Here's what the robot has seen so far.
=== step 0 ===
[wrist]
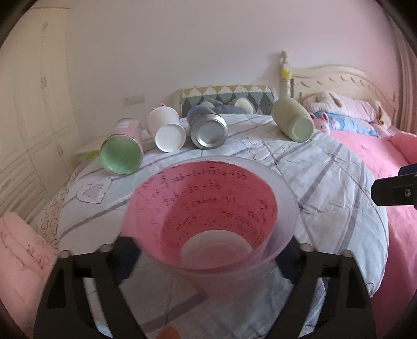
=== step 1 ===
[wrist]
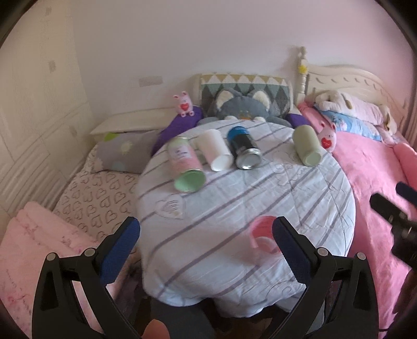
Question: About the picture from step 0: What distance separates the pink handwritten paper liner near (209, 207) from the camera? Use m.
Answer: 0.100 m

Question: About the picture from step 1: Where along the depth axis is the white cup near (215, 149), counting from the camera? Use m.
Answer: 0.345 m

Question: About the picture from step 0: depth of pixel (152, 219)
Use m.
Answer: 0.080 m

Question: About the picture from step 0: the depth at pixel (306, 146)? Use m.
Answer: 0.239 m

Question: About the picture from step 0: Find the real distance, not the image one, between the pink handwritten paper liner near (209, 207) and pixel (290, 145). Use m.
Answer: 0.221 m

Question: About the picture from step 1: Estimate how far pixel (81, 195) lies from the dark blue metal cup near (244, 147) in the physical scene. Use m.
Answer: 1.149 m

